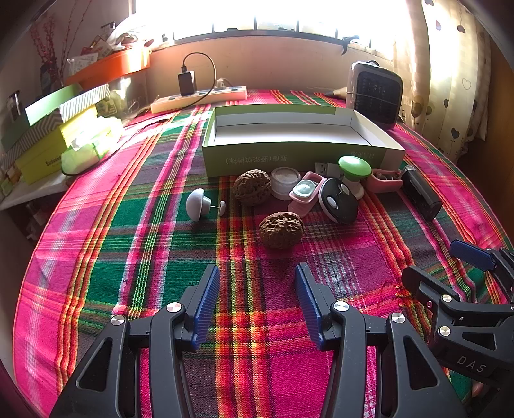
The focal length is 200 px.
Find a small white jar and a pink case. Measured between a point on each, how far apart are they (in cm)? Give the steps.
Small white jar: pixel (284, 182), depth ≈ 16.2 cm
Pink case: pixel (305, 190), depth ≈ 14.9 cm
Gap across the image ≈ 1.7 cm
Depth gap = 16.2 - 14.9 = 1.3 cm
Distance = √(gap across the image² + depth gap²) = √(1.7² + 1.3²) = 2.1 cm
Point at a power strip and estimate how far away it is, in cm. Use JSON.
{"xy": [199, 97], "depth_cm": 40.6}
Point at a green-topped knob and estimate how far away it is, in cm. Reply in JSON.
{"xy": [353, 170], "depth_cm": 15.6}
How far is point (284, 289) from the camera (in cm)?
11.9
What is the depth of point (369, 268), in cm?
12.5
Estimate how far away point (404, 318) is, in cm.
5.9
